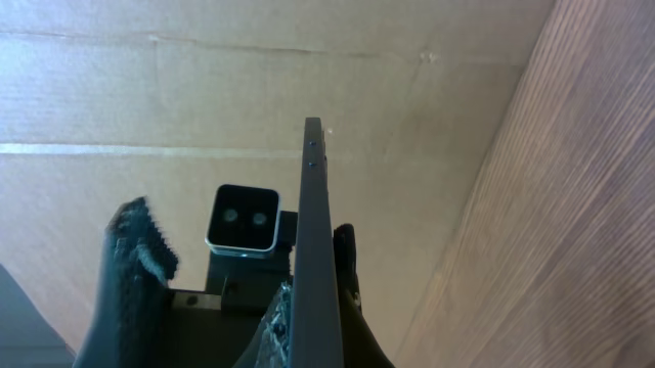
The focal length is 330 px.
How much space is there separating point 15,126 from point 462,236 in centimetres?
62.2

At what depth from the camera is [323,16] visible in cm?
34.3

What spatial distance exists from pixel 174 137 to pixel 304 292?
1.308ft

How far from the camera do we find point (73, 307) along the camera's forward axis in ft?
2.03

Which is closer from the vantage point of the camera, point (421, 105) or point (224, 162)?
point (421, 105)

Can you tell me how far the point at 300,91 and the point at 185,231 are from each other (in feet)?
0.95

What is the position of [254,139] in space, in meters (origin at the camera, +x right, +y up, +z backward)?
(-0.090, 0.055, -0.426)

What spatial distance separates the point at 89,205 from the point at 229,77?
0.29 metres

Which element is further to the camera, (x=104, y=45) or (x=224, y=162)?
(x=224, y=162)

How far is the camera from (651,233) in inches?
9.89

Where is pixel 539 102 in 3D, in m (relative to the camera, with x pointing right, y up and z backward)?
(0.237, 0.088, -0.363)

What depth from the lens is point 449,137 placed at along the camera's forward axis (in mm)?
442

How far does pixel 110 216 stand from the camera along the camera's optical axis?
486 millimetres

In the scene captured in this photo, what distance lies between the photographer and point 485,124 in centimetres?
43.1

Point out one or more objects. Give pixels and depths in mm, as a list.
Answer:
- phone (314, 225): 93 mm

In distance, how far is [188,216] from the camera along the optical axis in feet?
1.63

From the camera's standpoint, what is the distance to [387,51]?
1.211ft

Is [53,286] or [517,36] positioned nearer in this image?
[517,36]
